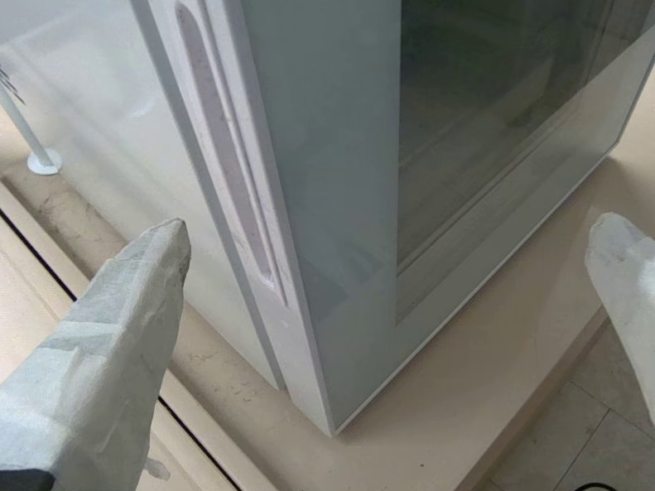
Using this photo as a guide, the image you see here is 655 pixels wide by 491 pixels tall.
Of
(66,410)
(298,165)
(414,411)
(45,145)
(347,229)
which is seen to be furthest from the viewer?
(45,145)

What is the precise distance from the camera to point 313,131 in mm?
170

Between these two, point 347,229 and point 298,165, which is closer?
point 298,165

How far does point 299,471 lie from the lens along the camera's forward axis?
35.7 centimetres

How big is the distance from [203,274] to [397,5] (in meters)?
0.20

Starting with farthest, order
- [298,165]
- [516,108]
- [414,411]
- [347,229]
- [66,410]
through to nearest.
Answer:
[414,411], [516,108], [347,229], [298,165], [66,410]

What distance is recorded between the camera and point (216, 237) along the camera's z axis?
237mm

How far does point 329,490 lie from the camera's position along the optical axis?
0.35 meters

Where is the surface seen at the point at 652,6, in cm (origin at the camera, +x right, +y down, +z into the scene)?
(21.8, -16.0, 35.5)

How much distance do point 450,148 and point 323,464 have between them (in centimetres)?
22.9

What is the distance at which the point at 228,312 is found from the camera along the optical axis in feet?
1.09

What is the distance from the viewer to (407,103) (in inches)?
7.99

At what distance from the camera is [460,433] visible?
364 millimetres

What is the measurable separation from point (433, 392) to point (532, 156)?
0.18 meters

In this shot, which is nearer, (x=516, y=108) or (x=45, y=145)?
(x=516, y=108)

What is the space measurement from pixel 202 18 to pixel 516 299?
14.14 inches

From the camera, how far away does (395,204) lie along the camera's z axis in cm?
23.8

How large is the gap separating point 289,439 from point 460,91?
0.852 ft

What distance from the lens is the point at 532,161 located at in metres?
0.35

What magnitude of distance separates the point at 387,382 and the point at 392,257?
0.472ft

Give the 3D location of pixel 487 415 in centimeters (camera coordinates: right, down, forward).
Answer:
(11.3, 12.0, 37.1)

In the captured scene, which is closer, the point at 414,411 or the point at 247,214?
the point at 247,214

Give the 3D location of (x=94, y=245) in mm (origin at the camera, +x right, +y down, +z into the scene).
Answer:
(-214, 0, 504)
